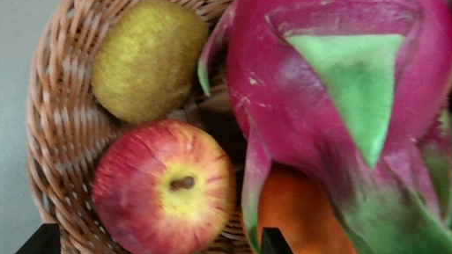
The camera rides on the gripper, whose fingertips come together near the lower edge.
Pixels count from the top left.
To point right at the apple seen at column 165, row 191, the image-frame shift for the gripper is up.
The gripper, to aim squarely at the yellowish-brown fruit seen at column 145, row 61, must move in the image up.
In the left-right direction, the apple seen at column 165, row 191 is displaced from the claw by 0.1 inches right.
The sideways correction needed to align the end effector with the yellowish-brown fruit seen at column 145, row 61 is 0.3 inches left.
